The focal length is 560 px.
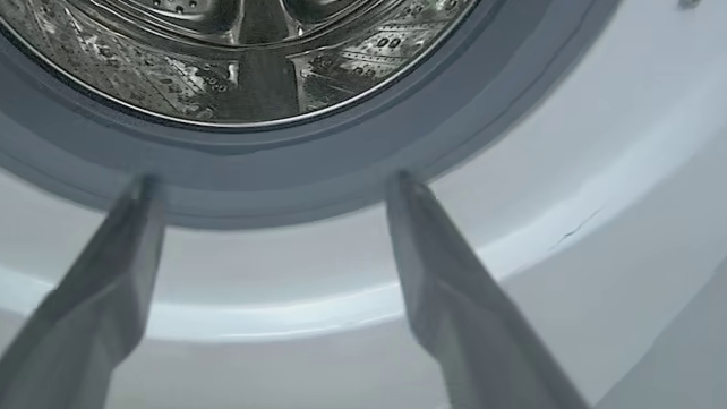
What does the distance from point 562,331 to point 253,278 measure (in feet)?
0.688

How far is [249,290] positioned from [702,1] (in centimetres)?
27.9

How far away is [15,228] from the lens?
28.9 cm

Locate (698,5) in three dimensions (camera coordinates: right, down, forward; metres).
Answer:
(0.148, -0.089, 0.257)

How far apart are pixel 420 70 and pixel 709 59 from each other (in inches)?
5.47

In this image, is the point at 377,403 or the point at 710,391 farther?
the point at 710,391

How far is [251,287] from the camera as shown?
346 mm

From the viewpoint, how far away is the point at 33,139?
0.836ft

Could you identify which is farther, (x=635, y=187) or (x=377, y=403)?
(x=377, y=403)

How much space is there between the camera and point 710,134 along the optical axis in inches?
11.28

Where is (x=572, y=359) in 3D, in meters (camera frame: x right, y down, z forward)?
(0.147, 0.109, 0.427)

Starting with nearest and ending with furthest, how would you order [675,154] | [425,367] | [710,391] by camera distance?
[675,154] → [425,367] → [710,391]

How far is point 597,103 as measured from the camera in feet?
0.952

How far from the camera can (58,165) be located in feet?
0.874

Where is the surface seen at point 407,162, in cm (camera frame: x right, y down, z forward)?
(2.2, -2.2, 29.4)

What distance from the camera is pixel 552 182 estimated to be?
1.054 feet

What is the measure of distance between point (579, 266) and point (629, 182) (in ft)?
0.201

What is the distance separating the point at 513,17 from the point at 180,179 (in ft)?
0.624

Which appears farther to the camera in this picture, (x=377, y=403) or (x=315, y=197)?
(x=377, y=403)

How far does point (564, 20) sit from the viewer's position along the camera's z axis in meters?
0.251

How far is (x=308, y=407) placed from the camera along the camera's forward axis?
0.422 m

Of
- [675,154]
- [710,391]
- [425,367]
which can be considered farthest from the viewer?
[710,391]

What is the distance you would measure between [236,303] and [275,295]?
0.026 meters
